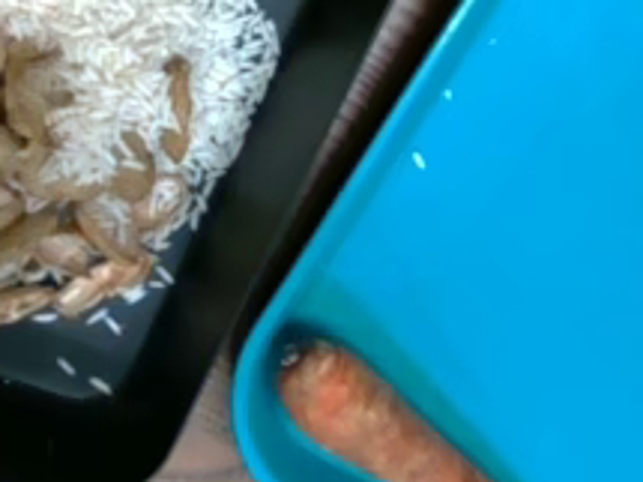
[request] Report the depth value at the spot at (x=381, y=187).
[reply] 11.0 in from the camera.
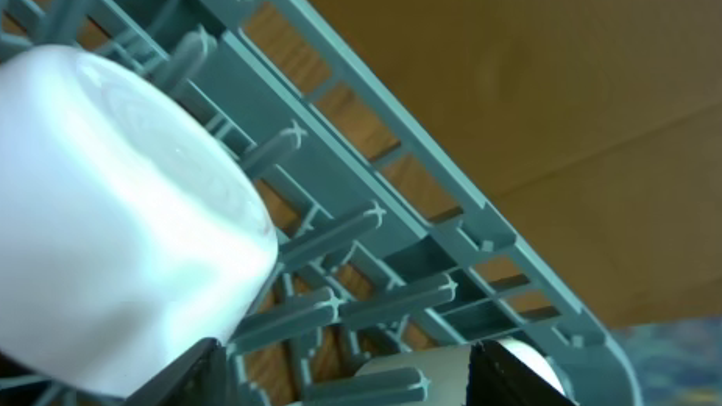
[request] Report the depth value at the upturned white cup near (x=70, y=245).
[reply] 4.6 in from the camera.
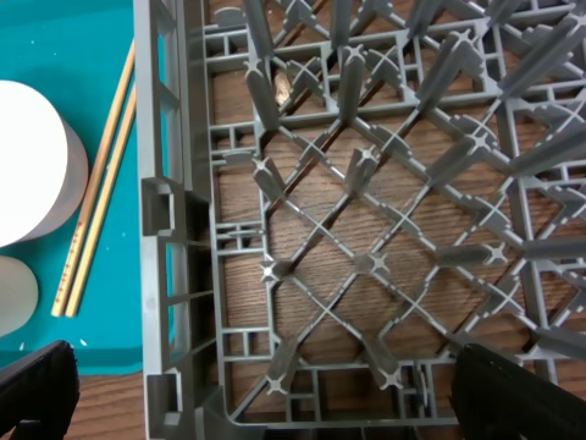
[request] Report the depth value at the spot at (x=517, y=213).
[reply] 10.5 in from the camera.
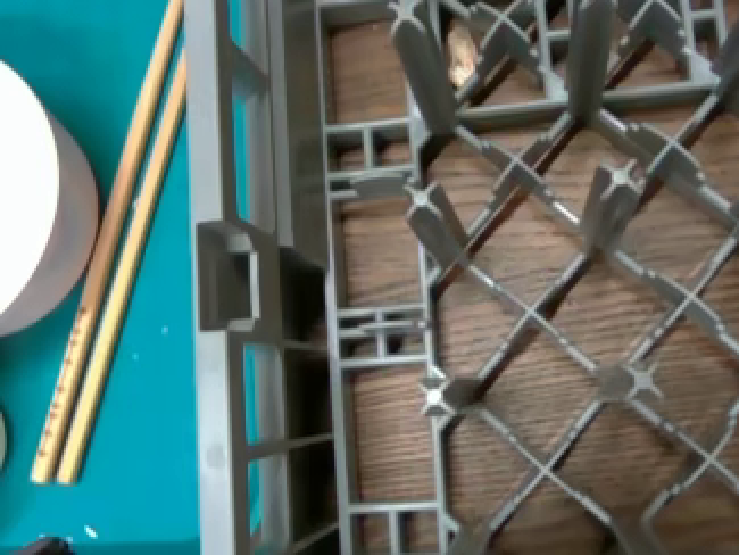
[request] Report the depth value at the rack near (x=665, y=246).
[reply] 10.5 in from the camera.
